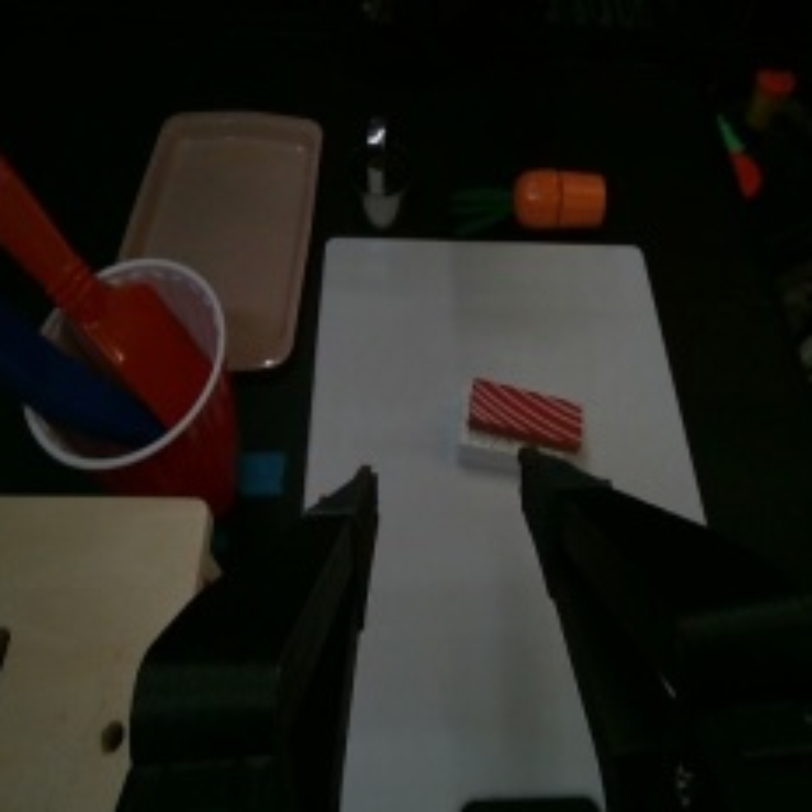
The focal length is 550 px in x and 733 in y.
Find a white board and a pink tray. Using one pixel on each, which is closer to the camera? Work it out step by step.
White board: pixel (463, 691), depth ~ 30.7 cm
Pink tray: pixel (229, 197), depth ~ 45.0 cm
Compare the depths: 30.7 < 45.0
Answer: white board
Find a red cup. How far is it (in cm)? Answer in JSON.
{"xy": [201, 456], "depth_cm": 28.6}
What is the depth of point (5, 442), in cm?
36.2
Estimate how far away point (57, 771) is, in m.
0.206
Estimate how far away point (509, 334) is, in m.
0.401
